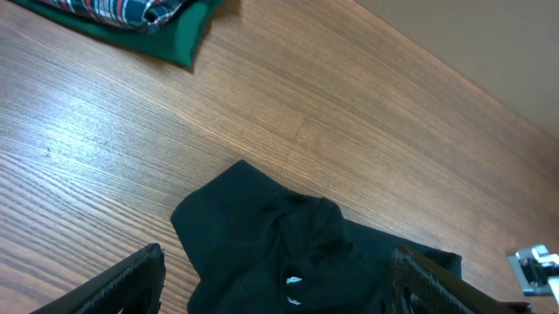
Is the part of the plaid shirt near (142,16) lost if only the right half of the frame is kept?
yes
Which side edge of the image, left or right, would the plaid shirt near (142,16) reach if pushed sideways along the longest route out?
right
